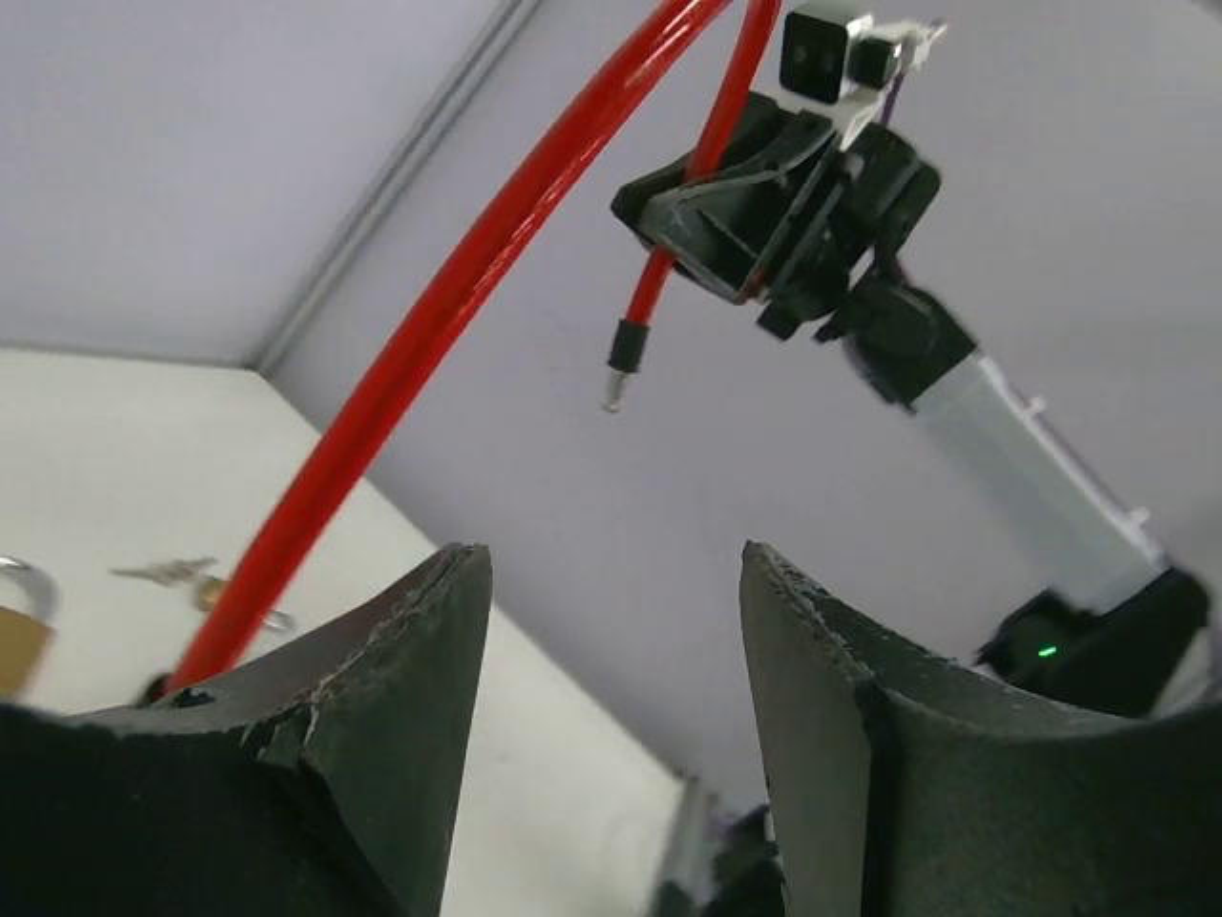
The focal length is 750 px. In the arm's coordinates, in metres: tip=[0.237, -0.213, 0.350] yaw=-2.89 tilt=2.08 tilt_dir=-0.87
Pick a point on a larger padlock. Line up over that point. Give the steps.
Larger padlock: pixel (27, 631)
Spot straight below the gripper: below the picture
Error right in the picture ≈ -0.182 m
Error up in the picture ≈ 0.235 m
Picture right, in the arm's axes = (cos(yaw), sin(yaw)) = (cos(-2.89), sin(-2.89)) = (-0.969, -0.249)
Picture up, in the arm's axes = (-sin(yaw), cos(yaw)) = (0.249, -0.969)
Move = error right · picture right + error up · picture up = -0.182 · (-0.969, -0.249) + 0.235 · (0.249, -0.969) = (0.235, -0.182) m
New position = tip + move = (0.237, -0.213) + (0.235, -0.182) = (0.472, -0.395) m
Length of the move = √(0.235² + (-0.182)²) = 0.297 m
Lined up before the move (within 0.02 m)? 0.297 ≥ 0.02, so no
